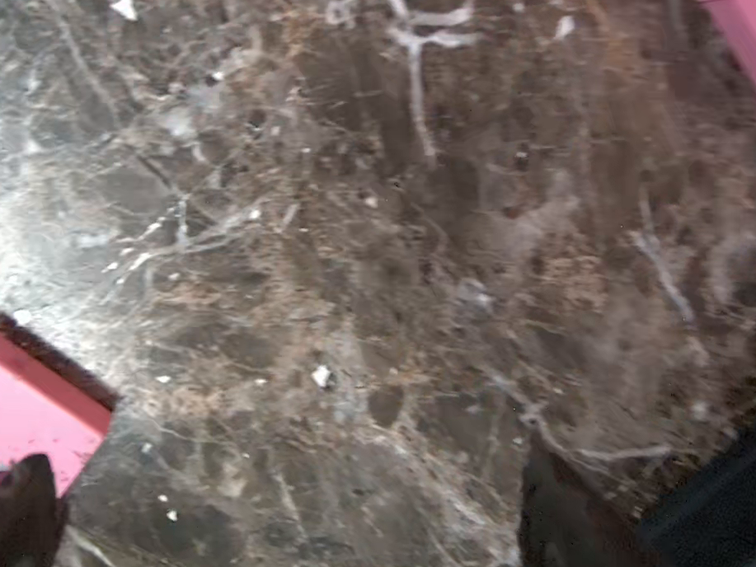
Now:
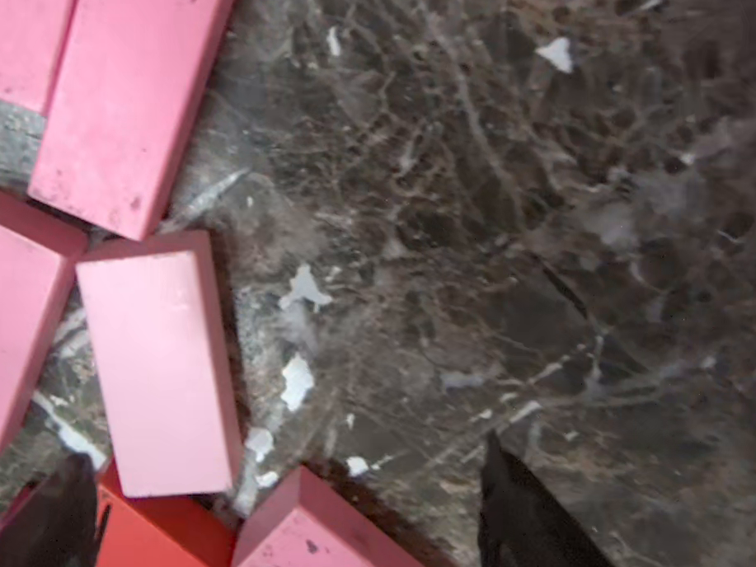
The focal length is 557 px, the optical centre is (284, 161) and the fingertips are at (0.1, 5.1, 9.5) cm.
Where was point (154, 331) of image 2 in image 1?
out of view
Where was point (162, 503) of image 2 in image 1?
out of view
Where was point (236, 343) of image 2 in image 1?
out of view
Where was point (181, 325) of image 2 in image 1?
out of view
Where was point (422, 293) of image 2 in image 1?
[55, 178]
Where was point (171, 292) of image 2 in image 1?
out of view
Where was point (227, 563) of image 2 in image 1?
out of view
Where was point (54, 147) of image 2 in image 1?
out of view
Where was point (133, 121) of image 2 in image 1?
out of view
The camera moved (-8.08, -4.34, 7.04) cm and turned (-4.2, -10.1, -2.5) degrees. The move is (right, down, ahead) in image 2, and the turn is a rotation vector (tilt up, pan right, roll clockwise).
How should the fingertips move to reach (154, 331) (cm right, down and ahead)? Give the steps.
Match in image 1: out of view, so can't triangulate
Depth by eye ≈ 13.1 cm
Right of the camera ≈ -3.1 cm
Down from the camera ≈ 3.7 cm
Offset = (right, down, depth) - fingertips = (-3.1, 3.7, 13.1) - (0.1, 5.1, 9.5) = (-3.2, -1.4, 3.6) cm
Between the fingers? no
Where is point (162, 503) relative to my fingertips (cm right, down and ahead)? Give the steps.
Match in image 1: out of view, so can't triangulate
Depth by eye ≈ 14.9 cm
Right of the camera ≈ -3.3 cm
Down from the camera ≈ 8.5 cm
Offset = (right, down, depth) - fingertips = (-3.3, 8.5, 14.9) - (0.1, 5.1, 9.5) = (-3.4, 3.4, 5.4) cm
Between the fingers? no
